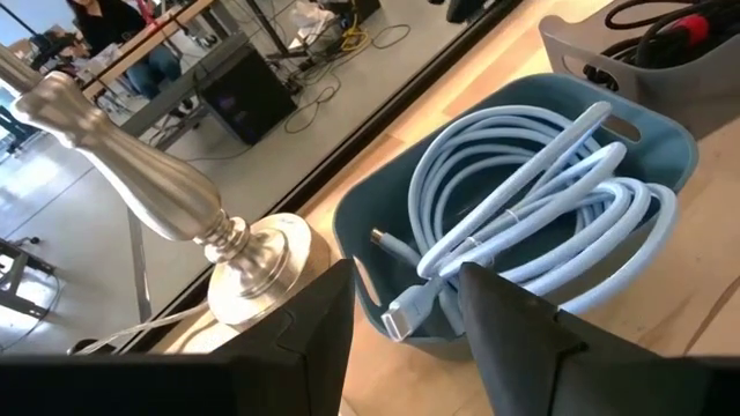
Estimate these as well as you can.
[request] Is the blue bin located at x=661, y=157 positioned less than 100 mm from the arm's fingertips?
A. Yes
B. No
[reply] B. No
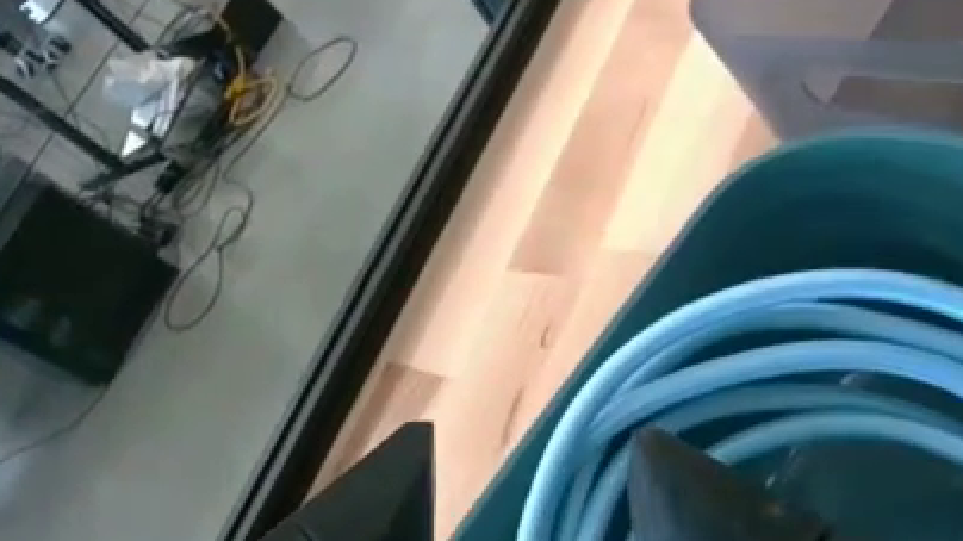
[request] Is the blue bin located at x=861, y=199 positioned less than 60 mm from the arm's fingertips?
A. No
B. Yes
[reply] A. No
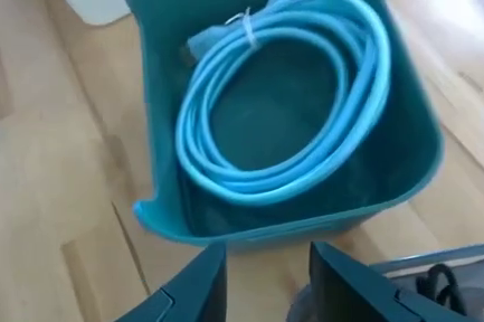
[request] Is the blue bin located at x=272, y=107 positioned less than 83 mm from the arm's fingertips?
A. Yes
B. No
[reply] B. No
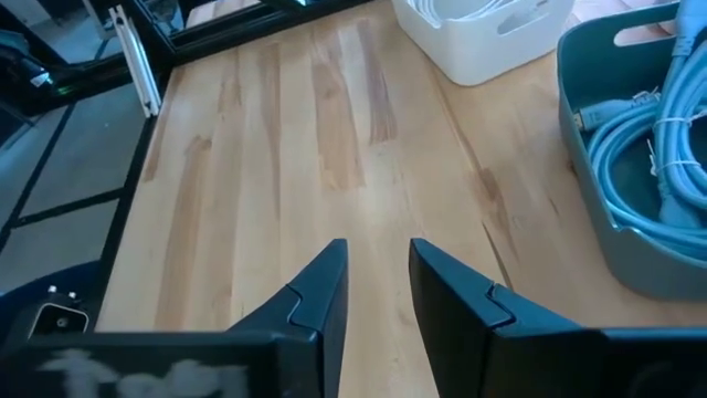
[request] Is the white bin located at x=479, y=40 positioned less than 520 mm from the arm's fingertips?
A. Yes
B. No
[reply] A. Yes
